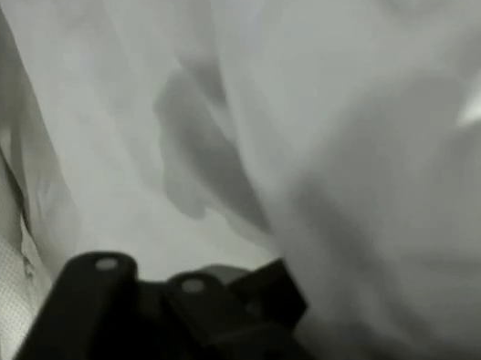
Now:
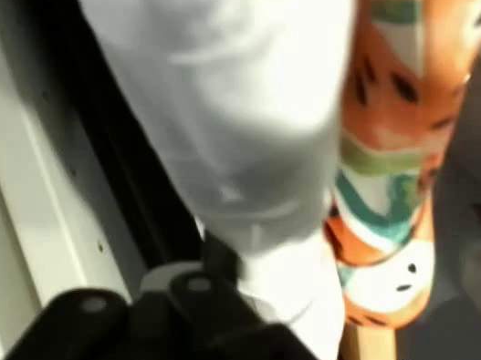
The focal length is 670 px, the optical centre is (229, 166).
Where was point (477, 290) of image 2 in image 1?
on the gripper
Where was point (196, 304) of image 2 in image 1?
on the gripper
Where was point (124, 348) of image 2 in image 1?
on the gripper
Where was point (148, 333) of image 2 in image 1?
on the gripper
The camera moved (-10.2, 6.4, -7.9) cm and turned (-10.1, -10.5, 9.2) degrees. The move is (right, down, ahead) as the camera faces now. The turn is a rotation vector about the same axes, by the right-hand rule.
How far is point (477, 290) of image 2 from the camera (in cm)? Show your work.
In image 1: it moves with the camera, so can't triangulate
Estimated depth ≈ 15.7 cm
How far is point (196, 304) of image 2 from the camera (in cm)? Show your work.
In image 1: it moves with the camera, so can't triangulate
Estimated depth ≈ 11.6 cm
